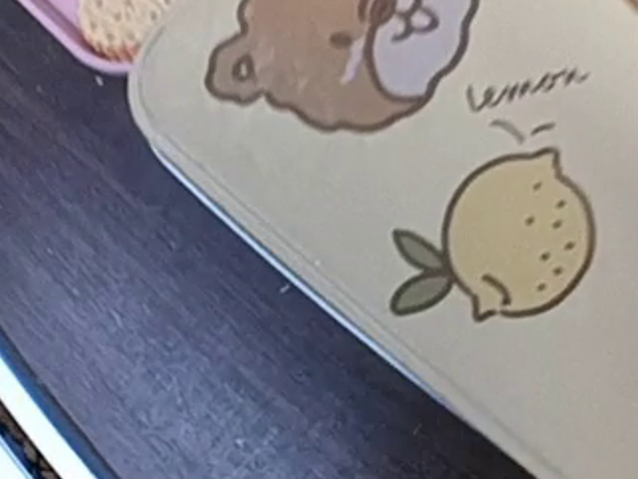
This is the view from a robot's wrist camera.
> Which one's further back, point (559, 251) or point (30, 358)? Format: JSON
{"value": "point (30, 358)"}
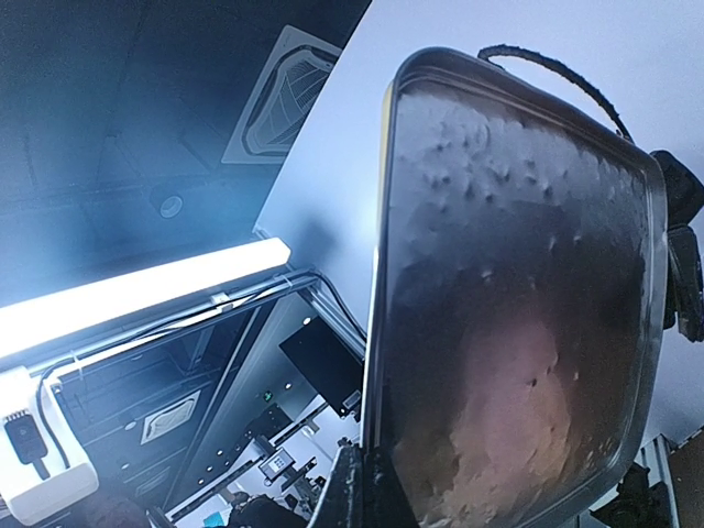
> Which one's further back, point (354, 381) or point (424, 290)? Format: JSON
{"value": "point (354, 381)"}
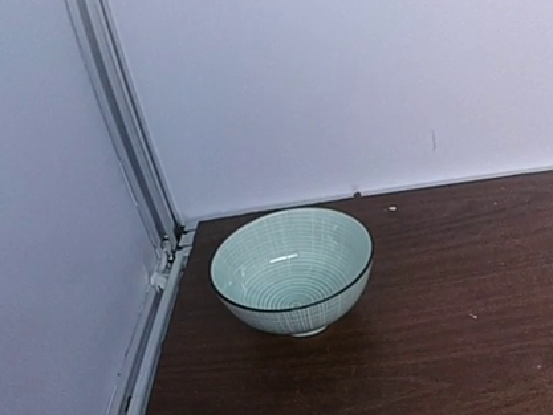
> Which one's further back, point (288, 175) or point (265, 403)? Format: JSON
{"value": "point (288, 175)"}
